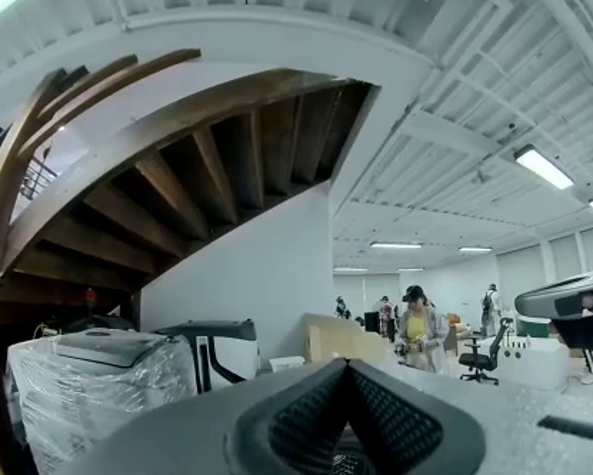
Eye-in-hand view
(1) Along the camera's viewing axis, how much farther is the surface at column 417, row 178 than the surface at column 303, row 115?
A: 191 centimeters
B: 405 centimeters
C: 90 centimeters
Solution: C: 90 centimeters
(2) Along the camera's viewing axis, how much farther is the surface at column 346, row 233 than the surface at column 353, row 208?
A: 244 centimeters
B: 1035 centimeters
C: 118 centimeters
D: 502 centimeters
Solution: C: 118 centimeters
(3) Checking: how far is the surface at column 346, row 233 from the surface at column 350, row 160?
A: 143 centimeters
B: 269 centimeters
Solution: B: 269 centimeters
